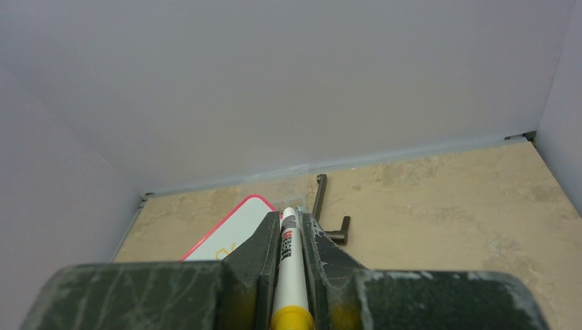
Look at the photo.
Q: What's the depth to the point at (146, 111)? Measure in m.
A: ~0.781m
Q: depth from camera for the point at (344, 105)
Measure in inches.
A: ~27.6in
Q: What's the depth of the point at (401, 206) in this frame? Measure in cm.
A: ~67.2cm
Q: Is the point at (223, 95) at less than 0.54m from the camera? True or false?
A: false
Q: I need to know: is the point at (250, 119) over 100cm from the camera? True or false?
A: false
